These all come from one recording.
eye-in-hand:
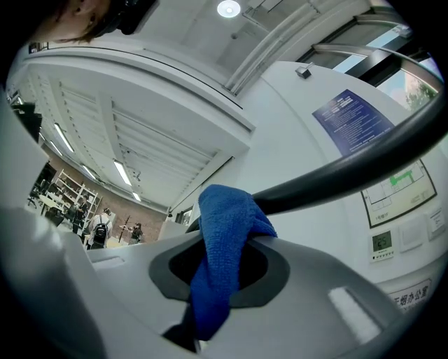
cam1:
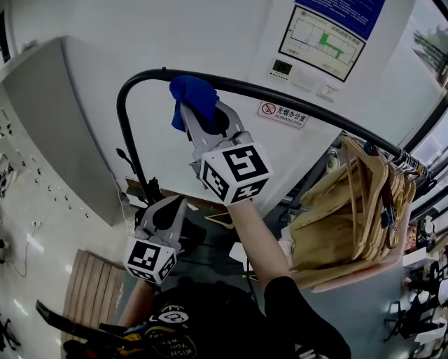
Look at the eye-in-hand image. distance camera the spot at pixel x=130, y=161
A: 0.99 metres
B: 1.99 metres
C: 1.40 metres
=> B
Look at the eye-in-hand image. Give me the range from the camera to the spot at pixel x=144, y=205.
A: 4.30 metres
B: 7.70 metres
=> A
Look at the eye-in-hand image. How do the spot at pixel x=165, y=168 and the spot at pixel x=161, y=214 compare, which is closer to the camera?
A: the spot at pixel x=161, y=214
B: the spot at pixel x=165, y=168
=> B
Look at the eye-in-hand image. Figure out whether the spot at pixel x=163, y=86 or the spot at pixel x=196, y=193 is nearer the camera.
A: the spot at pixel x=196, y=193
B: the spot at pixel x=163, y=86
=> B
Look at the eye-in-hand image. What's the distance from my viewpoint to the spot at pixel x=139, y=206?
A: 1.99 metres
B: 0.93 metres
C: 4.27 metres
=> C
